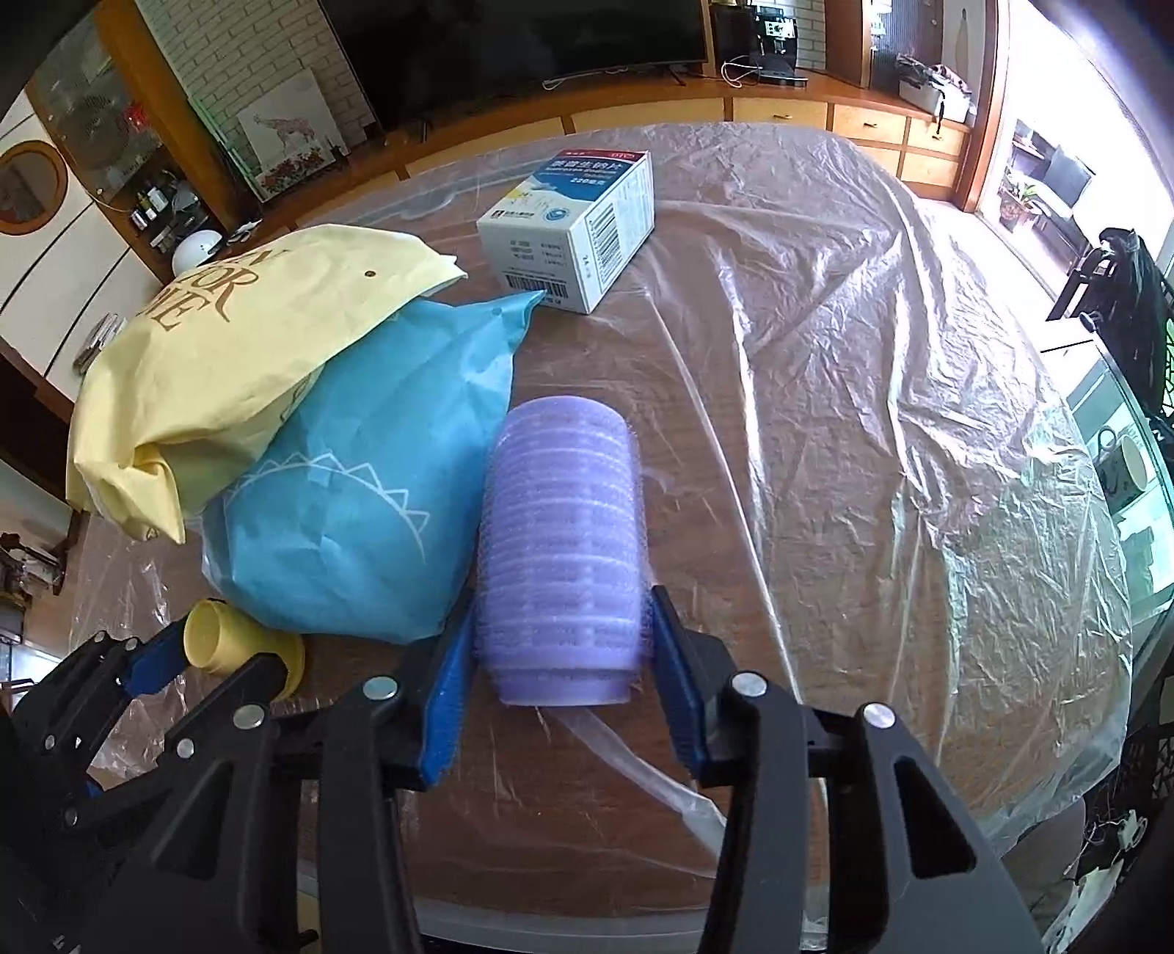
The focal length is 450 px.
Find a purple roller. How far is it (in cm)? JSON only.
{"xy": [560, 568], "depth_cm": 9.5}
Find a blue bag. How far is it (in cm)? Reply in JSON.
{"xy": [348, 531], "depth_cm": 10.9}
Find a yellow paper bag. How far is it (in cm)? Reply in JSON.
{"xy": [189, 395], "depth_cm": 6.6}
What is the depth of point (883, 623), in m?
0.106
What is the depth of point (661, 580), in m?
0.127
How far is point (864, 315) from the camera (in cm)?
15.2
